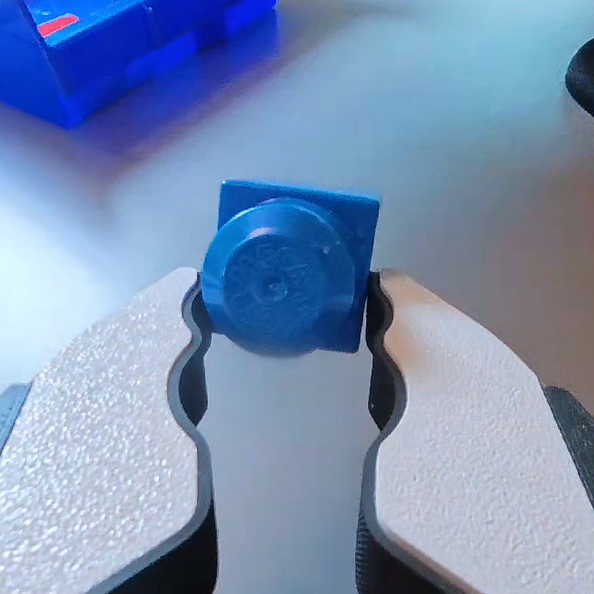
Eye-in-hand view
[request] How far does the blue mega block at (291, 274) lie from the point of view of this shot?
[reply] approx. 10.4 cm
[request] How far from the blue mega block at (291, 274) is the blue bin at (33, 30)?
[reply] approx. 24.6 cm
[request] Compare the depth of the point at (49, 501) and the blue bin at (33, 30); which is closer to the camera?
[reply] the point at (49, 501)
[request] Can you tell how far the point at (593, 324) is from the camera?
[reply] approx. 22.5 cm
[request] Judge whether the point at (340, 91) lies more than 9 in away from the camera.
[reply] yes
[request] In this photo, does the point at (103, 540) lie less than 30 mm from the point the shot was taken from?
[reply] no
